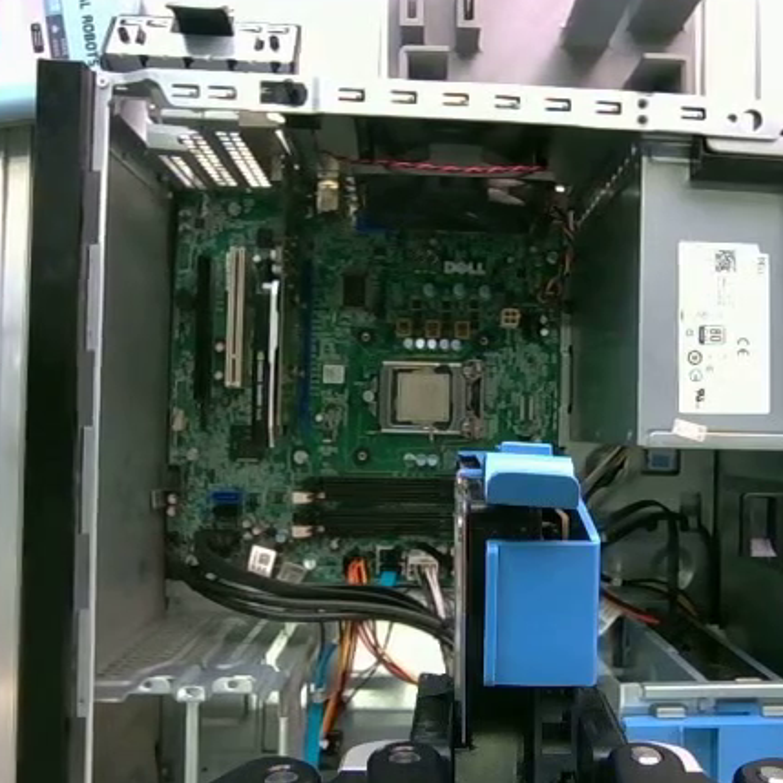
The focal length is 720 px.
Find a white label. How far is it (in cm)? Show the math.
Location: (721, 360)
Opposite edges: (723, 243), (723, 413)
Size in the image = 413 − 243 = 170 px
Physical size ≈ 7.8 cm
Distance from the camera = focal length × physical size ÷ size in the image = 720 × 7.8 ÷ 170 = 33.0 cm
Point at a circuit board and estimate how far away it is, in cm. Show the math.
Location: (349, 354)
Opposite edges: (172, 380), (557, 394)
Size in the image = √((557 − 172)² + (394 − 380)²) = 385 px
Physical size ≈ 24.1 cm
Distance from the camera = focal length × physical size ÷ size in the image = 720 × 24.1 ÷ 385 = 45.1 cm
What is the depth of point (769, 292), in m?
0.33
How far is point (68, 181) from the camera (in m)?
0.29
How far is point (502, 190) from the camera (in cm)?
34.6
